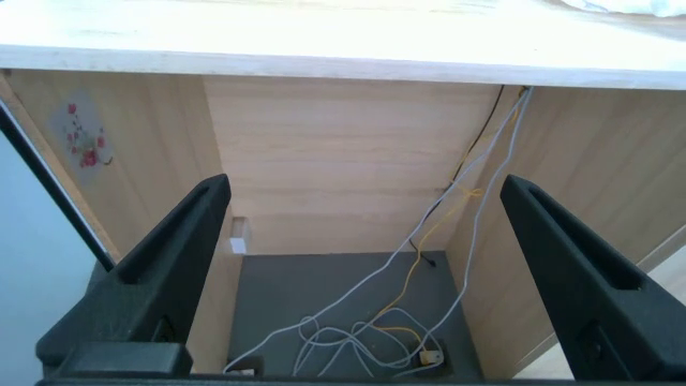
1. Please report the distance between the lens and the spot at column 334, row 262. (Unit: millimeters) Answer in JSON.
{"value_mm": 1164}
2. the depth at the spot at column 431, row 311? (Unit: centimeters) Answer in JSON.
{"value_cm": 110.3}
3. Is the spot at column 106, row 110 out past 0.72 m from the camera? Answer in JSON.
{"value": false}
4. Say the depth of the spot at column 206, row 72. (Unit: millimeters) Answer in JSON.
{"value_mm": 284}
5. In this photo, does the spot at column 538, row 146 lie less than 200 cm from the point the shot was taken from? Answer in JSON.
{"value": true}
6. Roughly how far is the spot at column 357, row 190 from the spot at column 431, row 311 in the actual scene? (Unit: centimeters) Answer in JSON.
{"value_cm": 45.1}
